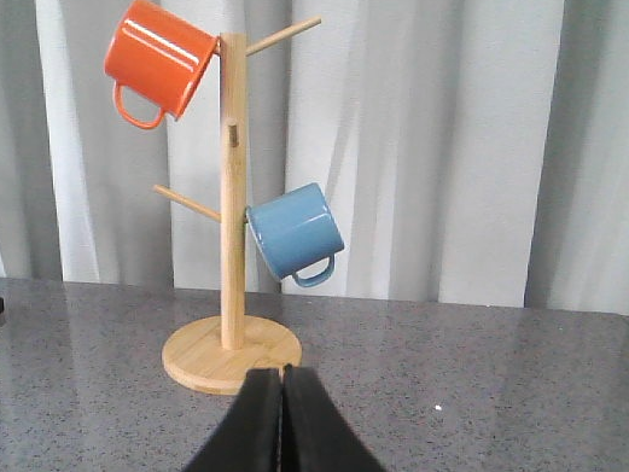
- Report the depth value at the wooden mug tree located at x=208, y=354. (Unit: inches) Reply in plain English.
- The wooden mug tree located at x=208, y=354 sits 21.5 in from the camera.
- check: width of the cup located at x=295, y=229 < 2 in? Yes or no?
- No.
